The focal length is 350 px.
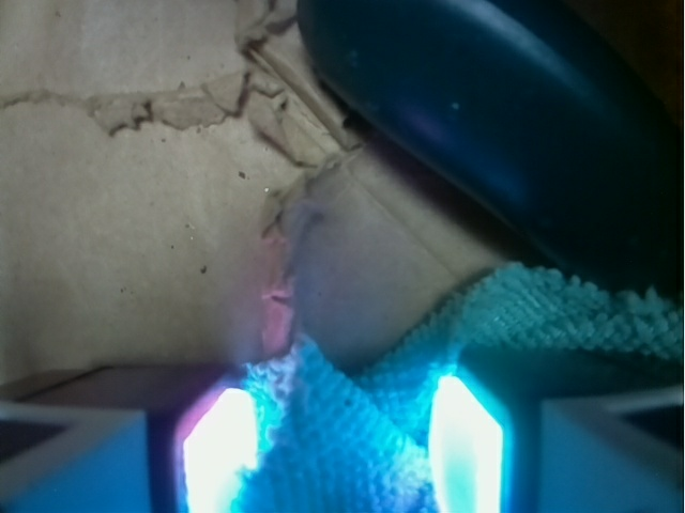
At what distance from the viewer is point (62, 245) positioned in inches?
2.52

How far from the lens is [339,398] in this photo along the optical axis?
0.064 meters

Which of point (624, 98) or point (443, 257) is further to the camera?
point (443, 257)

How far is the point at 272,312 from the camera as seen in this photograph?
7.0 centimetres

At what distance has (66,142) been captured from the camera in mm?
62

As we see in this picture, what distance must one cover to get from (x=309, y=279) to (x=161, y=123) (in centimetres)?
4.1

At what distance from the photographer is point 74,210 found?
0.209 ft

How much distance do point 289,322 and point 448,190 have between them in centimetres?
4.1

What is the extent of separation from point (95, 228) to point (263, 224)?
0.032 m

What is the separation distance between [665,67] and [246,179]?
0.312 ft

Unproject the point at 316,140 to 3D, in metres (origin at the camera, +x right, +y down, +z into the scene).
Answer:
(-0.002, -0.023, 0.066)

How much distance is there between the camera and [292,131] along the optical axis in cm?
6.6

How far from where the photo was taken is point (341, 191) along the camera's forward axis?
0.221 feet

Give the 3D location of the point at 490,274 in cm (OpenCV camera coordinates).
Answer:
(3.4, 0.3, 7.3)

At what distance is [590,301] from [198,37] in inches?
3.43

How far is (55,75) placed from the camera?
6.1 centimetres

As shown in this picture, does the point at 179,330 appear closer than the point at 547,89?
No

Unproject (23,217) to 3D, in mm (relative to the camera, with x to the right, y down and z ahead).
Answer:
(-57, -8, 63)

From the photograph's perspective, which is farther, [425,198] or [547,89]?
[425,198]

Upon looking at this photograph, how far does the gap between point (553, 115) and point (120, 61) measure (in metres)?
0.075

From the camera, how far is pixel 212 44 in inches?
2.50
